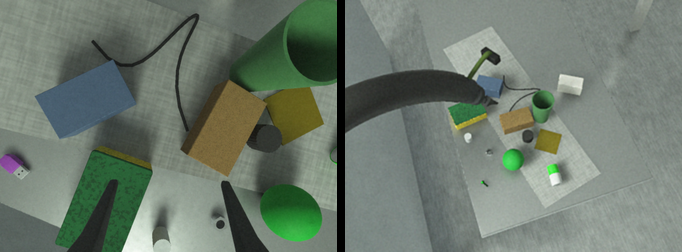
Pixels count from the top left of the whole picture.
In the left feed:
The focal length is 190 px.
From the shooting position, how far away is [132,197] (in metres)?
0.21

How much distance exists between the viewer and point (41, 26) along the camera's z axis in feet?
0.75

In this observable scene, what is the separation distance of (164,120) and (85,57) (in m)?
0.13

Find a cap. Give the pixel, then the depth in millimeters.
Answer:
(161, 240), 232 millimeters

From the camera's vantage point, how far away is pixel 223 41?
260 millimetres

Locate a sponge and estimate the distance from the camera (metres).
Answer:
(93, 189), 0.206 metres

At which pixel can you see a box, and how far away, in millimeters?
(224, 127), 220 millimeters

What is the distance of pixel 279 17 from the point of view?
0.27 m

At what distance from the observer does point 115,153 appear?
0.23 m

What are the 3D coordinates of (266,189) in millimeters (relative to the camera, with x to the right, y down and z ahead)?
(142, 92, 277)

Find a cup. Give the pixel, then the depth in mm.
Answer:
(303, 49), 201 mm

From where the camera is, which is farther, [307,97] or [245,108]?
[307,97]

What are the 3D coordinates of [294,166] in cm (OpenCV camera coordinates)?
(18.5, 5.9, 28.2)

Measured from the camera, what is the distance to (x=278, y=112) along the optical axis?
0.27 m

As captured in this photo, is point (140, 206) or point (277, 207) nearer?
point (277, 207)

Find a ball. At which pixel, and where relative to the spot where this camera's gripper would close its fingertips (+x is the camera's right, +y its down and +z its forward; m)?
[290,213], offset (0.138, 0.060, 0.087)

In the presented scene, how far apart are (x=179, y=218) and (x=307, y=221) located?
0.15 m

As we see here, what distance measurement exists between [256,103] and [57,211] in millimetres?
278

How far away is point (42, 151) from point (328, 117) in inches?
15.78

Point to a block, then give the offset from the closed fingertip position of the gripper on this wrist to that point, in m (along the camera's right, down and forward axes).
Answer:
(86, 100), offset (-0.084, -0.065, 0.064)

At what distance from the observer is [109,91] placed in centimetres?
19.8

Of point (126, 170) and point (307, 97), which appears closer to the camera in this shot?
point (126, 170)

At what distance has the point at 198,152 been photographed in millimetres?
217
